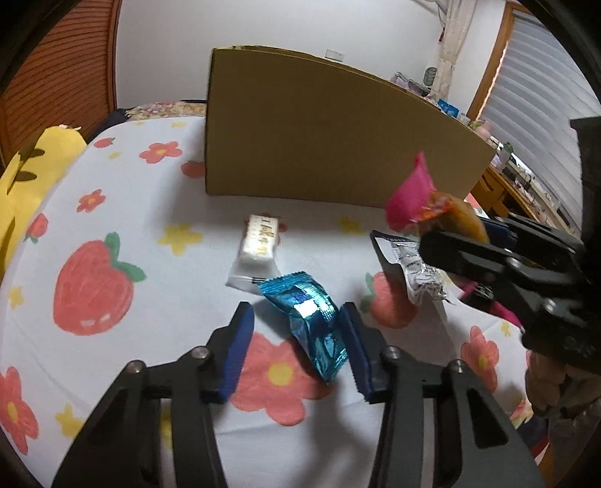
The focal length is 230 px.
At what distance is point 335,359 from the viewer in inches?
4.35

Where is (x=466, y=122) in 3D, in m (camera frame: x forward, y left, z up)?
(1.294, -1.373, 1.029)

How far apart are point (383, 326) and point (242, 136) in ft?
0.55

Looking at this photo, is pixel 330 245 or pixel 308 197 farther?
pixel 308 197

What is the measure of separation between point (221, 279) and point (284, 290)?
1.68 inches

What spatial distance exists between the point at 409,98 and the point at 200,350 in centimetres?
20.2

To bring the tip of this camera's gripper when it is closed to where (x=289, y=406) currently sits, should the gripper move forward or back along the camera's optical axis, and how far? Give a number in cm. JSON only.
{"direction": "back", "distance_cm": 3.0}

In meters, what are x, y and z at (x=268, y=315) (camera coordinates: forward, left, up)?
(0.133, 0.018, -0.039)

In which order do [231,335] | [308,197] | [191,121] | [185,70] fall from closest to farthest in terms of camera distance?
[231,335], [308,197], [191,121], [185,70]

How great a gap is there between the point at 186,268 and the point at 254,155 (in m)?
0.10

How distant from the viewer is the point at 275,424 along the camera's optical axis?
92 millimetres

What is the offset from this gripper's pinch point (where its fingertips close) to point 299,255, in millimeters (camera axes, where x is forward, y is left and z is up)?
(37, -1, 30)

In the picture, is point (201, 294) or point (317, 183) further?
point (317, 183)

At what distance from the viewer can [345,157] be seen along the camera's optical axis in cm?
17.6

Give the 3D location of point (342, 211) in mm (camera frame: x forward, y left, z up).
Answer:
(214, -42, 36)

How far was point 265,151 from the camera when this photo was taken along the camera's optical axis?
162 mm

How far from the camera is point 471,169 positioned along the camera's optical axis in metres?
0.20

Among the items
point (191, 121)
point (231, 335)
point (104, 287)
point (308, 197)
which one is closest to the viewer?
point (231, 335)

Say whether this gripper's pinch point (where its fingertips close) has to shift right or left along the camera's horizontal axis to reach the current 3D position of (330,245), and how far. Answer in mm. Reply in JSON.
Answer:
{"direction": "right", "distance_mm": 26}

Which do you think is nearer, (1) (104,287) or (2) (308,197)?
(1) (104,287)

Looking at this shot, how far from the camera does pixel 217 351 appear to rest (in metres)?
0.08

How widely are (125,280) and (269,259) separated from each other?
9.9 cm

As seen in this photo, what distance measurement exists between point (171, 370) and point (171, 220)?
126 mm

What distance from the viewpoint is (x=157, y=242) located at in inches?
5.65

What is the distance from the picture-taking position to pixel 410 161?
0.606ft

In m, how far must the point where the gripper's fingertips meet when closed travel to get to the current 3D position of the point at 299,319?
0.01

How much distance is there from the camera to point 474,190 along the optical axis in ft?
3.56
